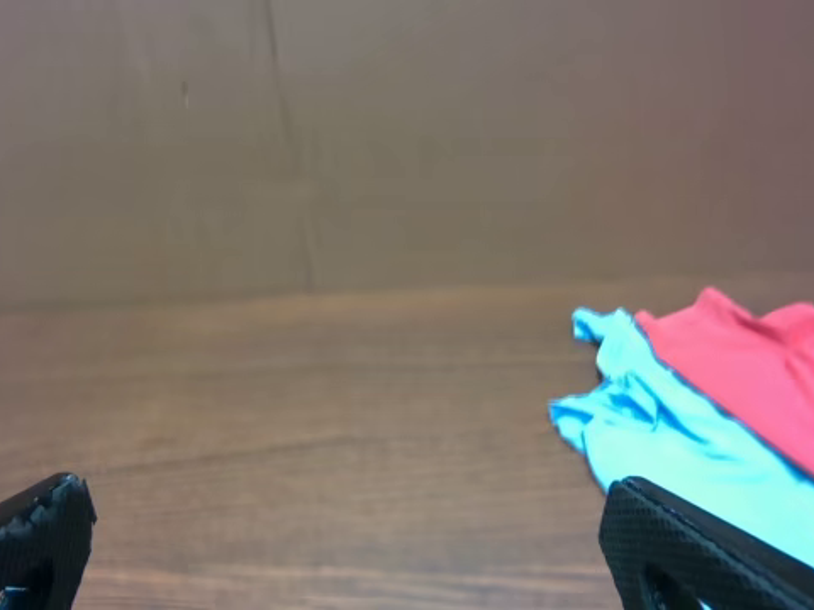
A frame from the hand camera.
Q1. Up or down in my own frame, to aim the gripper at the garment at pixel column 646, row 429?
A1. down

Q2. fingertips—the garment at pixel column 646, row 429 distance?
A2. about 0.38 m

